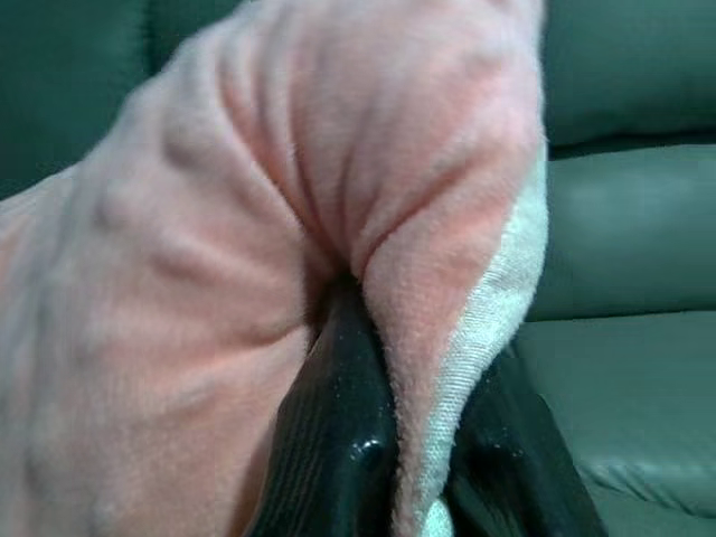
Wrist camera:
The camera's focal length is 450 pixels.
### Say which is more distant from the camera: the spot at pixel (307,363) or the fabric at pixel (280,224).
the fabric at pixel (280,224)

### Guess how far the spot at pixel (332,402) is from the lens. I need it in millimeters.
61 millimeters

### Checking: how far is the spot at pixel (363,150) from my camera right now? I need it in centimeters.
8.4 centimeters

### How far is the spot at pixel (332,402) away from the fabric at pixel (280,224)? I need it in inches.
1.9 inches

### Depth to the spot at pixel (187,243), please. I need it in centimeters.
9.6 centimeters

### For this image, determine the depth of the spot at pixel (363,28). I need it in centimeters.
8.6 centimeters

